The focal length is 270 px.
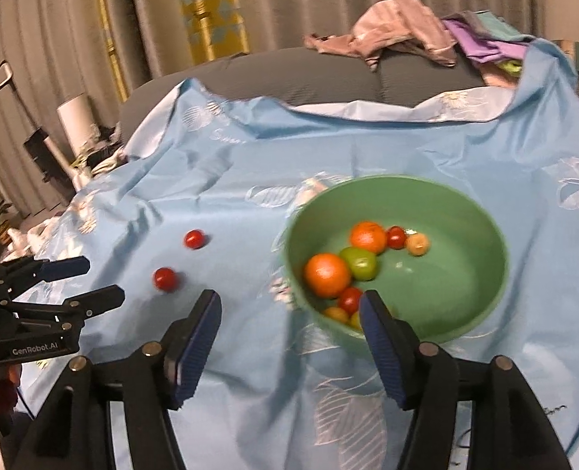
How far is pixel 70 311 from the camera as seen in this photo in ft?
0.437

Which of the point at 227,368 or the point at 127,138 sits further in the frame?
the point at 127,138

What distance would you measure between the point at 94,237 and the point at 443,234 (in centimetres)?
56.3

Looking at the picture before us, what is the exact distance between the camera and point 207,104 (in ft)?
1.974

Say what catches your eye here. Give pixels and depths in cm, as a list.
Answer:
- small red tomato (397, 238): 29.4 cm
- grey sofa (274, 73): 56.9 cm
- green fruit (359, 263): 26.7 cm
- pale round fruit (417, 243): 28.0 cm
- bowl (461, 304): 22.6 cm

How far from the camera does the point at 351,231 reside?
307 millimetres

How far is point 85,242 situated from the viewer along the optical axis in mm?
406

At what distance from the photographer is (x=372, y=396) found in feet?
0.612

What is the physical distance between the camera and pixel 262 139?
0.613 metres

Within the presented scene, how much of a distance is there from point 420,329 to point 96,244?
1.682 ft

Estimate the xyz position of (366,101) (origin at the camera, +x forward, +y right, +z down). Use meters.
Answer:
(0.550, 0.176, -0.304)

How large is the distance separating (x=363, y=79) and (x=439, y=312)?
53.2cm

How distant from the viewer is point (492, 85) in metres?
0.436

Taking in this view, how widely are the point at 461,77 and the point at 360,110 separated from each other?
0.270 meters

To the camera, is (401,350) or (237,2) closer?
(401,350)

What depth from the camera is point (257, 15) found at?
790mm

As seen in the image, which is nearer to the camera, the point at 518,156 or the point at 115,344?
the point at 115,344

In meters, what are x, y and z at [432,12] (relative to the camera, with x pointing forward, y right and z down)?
(0.372, 0.304, -0.470)
